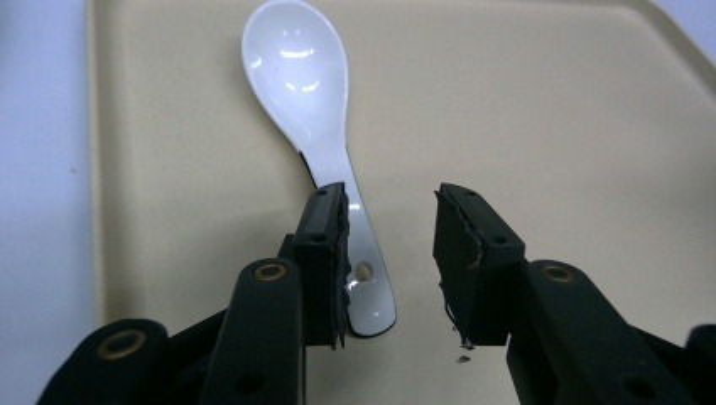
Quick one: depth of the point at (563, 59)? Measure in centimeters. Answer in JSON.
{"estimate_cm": 23.4}
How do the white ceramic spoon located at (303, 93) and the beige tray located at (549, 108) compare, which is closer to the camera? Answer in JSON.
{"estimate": "white ceramic spoon"}
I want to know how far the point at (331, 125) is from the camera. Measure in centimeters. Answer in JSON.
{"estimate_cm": 14.9}
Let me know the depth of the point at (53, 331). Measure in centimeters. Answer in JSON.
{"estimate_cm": 10.3}
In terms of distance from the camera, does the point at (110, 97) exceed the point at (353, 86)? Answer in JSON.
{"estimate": false}
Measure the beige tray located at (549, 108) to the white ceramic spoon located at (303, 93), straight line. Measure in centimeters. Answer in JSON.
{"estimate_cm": 14.3}
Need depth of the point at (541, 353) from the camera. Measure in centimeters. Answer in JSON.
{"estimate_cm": 6.5}
